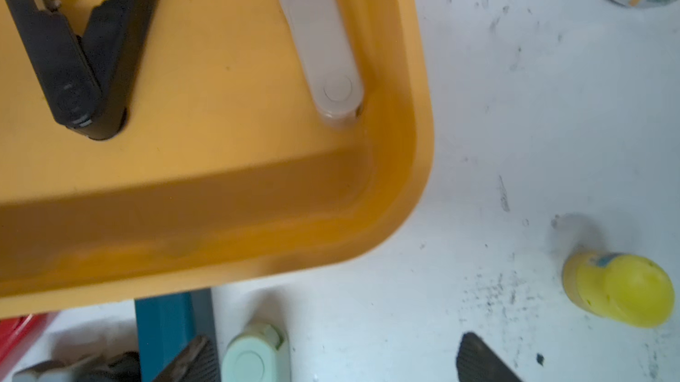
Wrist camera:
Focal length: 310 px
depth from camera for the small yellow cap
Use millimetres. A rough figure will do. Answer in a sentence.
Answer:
The range from the camera to the small yellow cap is 153 mm.
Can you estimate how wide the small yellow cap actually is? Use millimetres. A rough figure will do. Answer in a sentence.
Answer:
Measured across, the small yellow cap comes to 32 mm.
